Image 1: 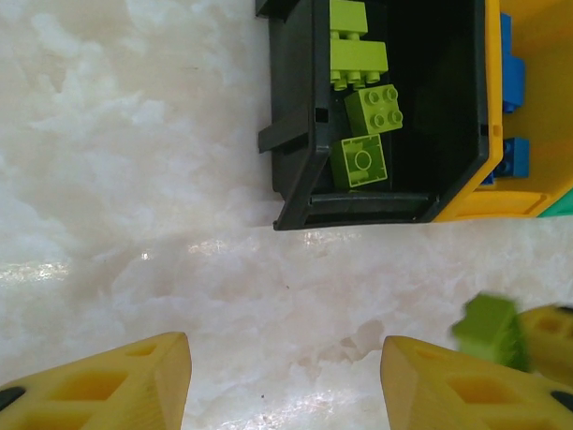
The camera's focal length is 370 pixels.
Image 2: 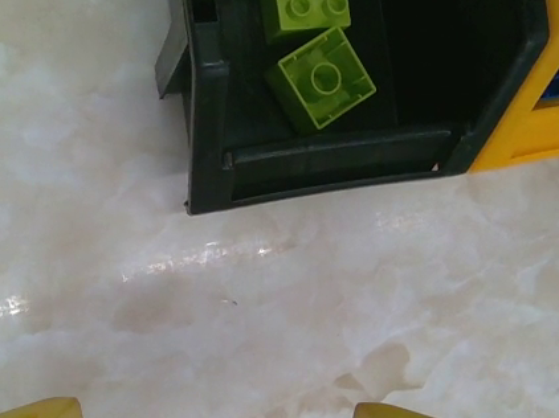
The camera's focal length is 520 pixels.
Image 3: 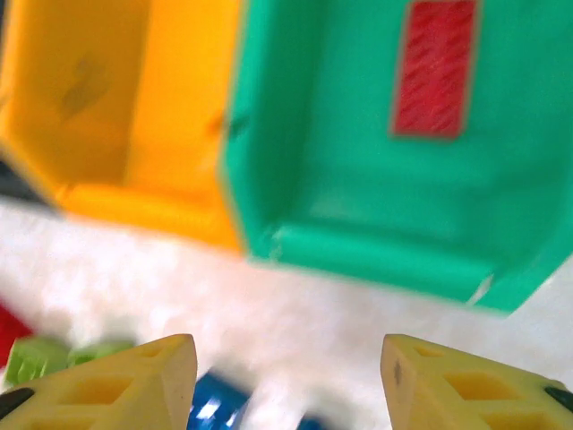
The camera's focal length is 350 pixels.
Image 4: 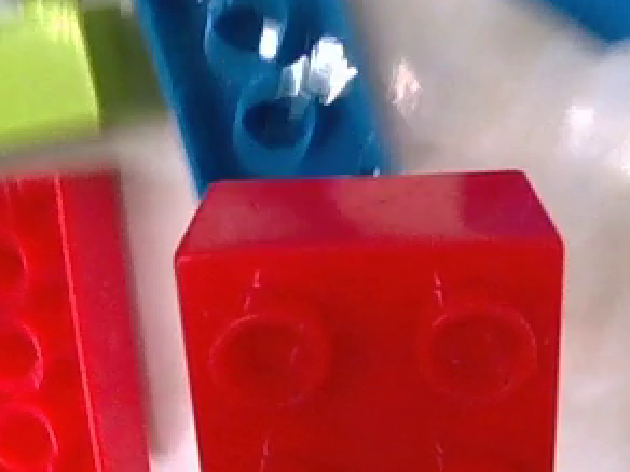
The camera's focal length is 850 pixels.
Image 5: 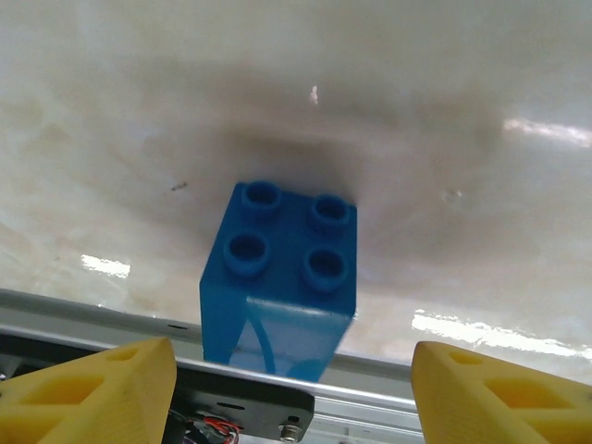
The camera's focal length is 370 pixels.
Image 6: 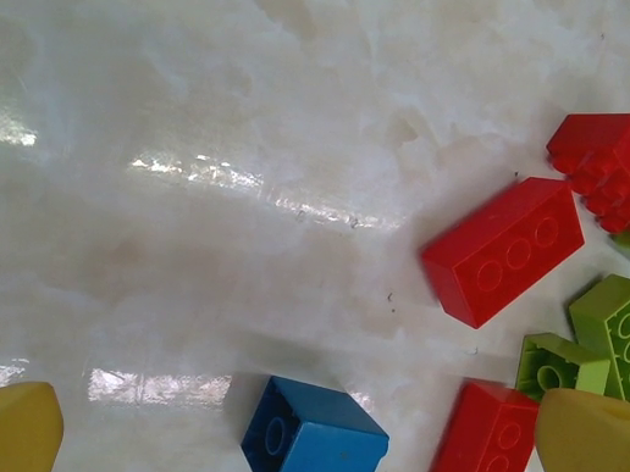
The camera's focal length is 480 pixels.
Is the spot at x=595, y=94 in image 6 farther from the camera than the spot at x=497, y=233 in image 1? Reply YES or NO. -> NO
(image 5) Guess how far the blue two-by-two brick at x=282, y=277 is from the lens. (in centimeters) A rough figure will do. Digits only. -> 8
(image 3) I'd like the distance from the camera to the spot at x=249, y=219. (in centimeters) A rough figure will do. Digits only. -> 15
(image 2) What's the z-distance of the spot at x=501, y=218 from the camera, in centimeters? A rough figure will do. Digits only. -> 28
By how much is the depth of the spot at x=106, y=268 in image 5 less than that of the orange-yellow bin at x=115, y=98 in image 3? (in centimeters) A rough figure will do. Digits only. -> 9
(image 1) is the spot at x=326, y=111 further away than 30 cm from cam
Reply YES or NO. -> NO
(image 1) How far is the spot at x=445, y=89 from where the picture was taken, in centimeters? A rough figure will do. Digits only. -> 24
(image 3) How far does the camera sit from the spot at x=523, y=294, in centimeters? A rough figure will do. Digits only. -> 13
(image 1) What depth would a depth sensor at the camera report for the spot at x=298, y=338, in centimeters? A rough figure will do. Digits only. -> 26
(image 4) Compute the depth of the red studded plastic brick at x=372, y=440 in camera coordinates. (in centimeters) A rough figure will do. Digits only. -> 7
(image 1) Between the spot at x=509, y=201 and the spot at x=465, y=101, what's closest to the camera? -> spot at x=465, y=101
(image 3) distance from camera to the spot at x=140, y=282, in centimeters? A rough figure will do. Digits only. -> 24
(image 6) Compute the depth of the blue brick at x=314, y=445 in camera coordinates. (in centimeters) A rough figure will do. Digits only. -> 16
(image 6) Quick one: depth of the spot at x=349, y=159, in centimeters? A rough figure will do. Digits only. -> 18
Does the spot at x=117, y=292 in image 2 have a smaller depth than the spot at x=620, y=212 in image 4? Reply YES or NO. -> NO
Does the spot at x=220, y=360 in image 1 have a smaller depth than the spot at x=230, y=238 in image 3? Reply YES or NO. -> NO
